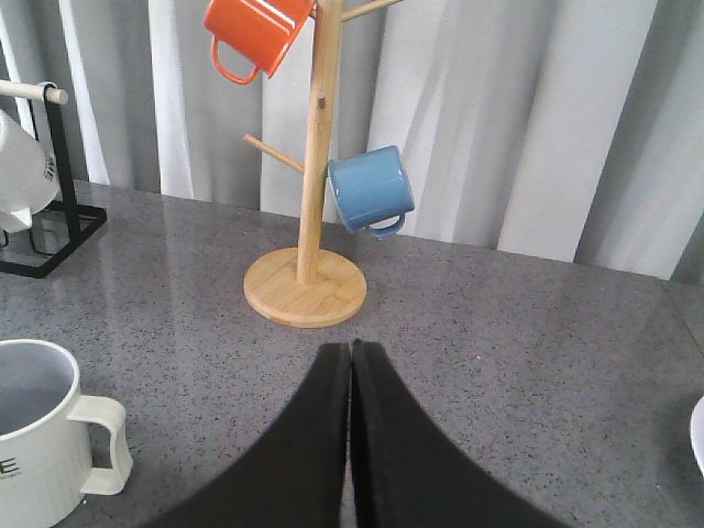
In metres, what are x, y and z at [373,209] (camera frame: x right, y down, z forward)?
(0.023, -0.038, 0.499)

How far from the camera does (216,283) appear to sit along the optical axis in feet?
1.903

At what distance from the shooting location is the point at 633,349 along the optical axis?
0.561 m

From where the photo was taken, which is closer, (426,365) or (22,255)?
(426,365)

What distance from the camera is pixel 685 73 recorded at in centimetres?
56.1

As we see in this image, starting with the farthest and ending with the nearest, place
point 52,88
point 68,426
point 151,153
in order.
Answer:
1. point 151,153
2. point 52,88
3. point 68,426

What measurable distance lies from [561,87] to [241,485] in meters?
0.602

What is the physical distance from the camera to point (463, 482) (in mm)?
63

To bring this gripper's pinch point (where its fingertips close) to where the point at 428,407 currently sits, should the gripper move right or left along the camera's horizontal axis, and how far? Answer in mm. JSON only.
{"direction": "right", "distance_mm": 66}

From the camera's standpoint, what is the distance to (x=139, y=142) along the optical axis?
72.8cm

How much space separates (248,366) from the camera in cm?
48.5

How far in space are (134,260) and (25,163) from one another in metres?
0.143

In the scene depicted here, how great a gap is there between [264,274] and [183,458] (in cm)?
22.5

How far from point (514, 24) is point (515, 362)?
13.59 inches

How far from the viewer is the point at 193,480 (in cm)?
38.9

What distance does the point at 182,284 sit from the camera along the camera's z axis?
0.571 m

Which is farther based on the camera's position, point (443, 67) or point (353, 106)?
point (353, 106)

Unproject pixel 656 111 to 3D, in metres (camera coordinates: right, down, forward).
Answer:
(0.331, -0.150, 0.588)

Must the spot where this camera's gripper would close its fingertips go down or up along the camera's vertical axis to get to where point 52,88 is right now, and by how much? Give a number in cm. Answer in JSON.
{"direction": "up", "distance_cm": 18.5}

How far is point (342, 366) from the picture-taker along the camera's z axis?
0.099 meters

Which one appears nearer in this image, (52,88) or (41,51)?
(52,88)

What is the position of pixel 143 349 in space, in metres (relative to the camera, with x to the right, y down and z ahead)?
(-0.183, 0.088, 0.488)

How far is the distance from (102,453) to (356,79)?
46.9 cm

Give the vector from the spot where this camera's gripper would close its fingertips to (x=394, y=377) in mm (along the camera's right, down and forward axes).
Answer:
(5, -10, -22)

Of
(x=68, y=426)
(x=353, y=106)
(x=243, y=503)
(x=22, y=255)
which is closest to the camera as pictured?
(x=243, y=503)

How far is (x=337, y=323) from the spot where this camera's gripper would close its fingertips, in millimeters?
432

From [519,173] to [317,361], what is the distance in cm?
59.1
